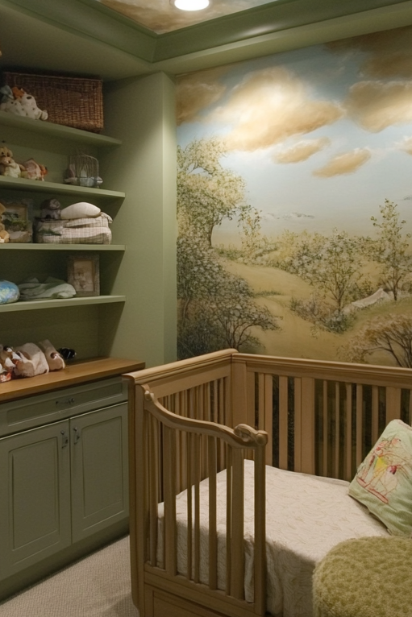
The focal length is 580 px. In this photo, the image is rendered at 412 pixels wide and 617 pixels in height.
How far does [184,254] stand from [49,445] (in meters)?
1.29

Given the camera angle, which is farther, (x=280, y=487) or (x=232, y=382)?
(x=232, y=382)

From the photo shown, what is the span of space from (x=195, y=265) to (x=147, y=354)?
583mm

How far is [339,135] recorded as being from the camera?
9.20 feet

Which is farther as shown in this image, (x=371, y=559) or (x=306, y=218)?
(x=306, y=218)

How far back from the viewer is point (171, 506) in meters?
2.26

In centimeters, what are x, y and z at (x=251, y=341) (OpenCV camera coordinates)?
(25, 17, 318)

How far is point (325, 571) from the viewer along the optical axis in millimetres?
1704

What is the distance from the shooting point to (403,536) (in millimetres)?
2140

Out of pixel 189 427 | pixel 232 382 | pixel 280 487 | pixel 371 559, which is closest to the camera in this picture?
pixel 371 559

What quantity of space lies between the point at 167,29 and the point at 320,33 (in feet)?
2.77

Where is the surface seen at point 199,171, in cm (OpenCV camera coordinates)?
(-4, -79, 328)

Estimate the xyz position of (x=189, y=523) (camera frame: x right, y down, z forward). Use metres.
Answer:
(-0.07, 0.81, 2.25)

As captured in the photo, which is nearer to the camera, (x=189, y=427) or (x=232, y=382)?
(x=189, y=427)

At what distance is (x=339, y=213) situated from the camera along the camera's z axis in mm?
2840

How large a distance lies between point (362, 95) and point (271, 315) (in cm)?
118

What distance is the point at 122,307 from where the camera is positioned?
3.46 meters

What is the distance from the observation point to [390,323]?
276cm

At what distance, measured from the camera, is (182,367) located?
104 inches

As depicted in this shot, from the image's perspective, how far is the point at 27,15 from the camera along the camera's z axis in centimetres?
242

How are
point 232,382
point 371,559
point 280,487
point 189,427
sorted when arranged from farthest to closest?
point 232,382, point 280,487, point 189,427, point 371,559

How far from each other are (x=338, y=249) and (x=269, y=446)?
106 cm

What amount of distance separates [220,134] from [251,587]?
87.3 inches
